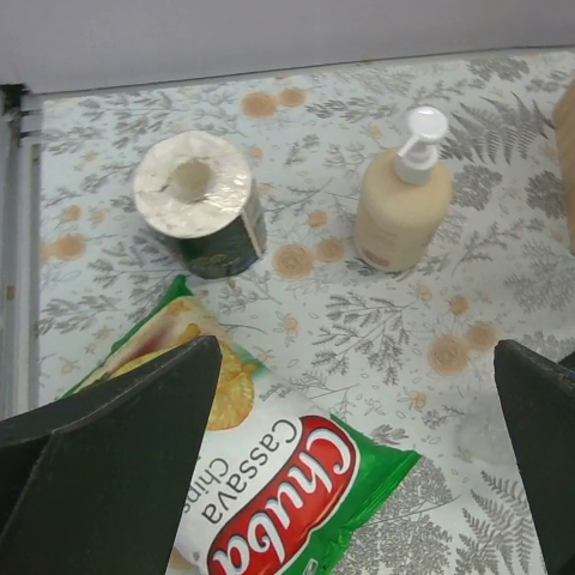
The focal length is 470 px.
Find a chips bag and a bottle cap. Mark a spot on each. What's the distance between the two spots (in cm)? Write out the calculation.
Chips bag: pixel (288, 479), depth ≈ 33.3 cm
Bottle cap: pixel (425, 122), depth ≈ 32.2 cm
Gap in the image plane ≈ 26.7 cm
Depth gap = 33.3 - 32.2 = 1.1 cm
Total distance = sqrt(gap in the image plane^2 + depth gap^2) = sqrt(26.7^2 + 1.1^2) = 26.7 cm
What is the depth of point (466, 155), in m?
0.545
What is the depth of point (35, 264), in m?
0.464
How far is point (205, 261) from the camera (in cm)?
42.1
